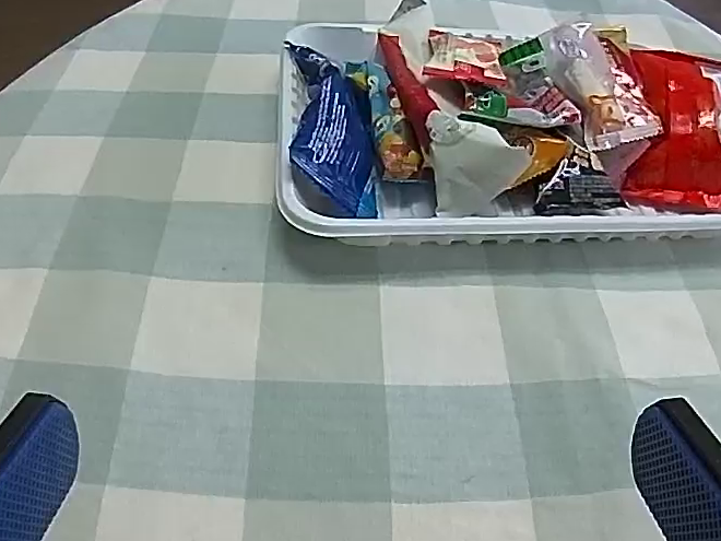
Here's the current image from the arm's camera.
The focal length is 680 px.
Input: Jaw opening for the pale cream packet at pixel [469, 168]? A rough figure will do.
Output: 5cm.
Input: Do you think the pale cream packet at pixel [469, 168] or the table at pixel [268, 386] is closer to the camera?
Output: The table.
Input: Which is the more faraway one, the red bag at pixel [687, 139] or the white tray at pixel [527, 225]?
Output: The red bag.
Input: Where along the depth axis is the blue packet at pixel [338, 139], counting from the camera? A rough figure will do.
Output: 34cm.
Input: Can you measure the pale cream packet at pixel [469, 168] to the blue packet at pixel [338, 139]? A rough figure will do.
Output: 7cm.
